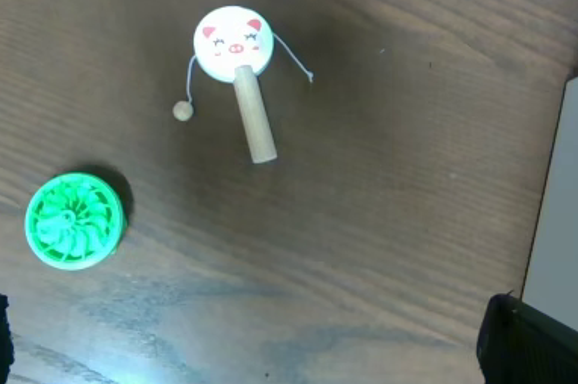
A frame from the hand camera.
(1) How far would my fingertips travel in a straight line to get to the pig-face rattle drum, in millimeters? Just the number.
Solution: 233
